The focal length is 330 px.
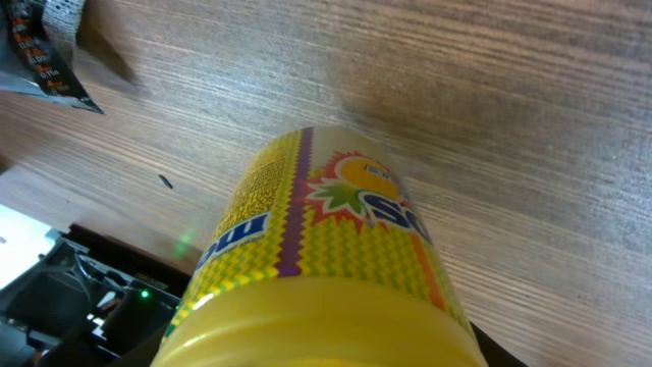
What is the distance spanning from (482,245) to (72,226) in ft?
1.585

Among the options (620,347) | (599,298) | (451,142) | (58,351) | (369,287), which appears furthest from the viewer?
(58,351)

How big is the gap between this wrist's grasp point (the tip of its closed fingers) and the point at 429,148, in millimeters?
69

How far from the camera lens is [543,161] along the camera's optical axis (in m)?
0.110

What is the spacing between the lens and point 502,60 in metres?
0.092

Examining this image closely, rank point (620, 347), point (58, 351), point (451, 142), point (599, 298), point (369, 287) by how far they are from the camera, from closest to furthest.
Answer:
point (369, 287)
point (451, 142)
point (599, 298)
point (620, 347)
point (58, 351)

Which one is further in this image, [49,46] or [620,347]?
[620,347]

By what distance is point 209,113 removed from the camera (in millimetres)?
157

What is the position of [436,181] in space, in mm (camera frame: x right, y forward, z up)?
(46, 135, 0)

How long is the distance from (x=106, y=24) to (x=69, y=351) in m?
0.326

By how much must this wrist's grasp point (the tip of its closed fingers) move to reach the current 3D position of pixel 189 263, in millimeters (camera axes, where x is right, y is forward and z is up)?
(-141, 254, -51)

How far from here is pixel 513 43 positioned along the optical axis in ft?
0.289

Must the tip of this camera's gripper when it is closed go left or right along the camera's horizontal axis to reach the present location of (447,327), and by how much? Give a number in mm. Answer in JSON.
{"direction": "right", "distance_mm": 22}

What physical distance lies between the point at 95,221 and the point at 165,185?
20.7 centimetres

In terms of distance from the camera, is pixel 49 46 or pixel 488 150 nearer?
pixel 488 150

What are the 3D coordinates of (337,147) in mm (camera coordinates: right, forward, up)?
(4, 97, 10)

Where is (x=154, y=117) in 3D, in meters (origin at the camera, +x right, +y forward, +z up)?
(-0.090, 0.176, 0.035)

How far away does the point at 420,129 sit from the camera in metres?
0.119

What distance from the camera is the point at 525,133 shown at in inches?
4.14

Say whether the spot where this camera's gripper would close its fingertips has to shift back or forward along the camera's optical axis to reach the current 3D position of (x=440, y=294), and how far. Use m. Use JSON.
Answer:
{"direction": "back", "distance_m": 0.032}

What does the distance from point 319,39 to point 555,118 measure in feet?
0.253

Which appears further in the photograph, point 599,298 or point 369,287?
point 599,298

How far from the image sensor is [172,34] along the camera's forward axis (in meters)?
0.130

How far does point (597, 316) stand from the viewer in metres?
0.159

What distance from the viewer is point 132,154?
217 mm

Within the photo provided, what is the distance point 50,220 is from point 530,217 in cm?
56.3
